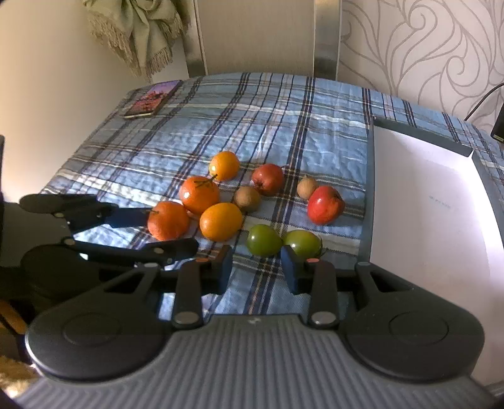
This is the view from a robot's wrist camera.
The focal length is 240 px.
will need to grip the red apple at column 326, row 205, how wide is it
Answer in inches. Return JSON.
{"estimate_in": 1.3}
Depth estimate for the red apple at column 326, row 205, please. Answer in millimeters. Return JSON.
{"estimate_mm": 192}
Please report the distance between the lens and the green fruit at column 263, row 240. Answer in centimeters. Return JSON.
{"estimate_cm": 18.3}
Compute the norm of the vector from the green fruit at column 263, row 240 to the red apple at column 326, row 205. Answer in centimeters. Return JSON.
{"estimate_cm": 6.1}
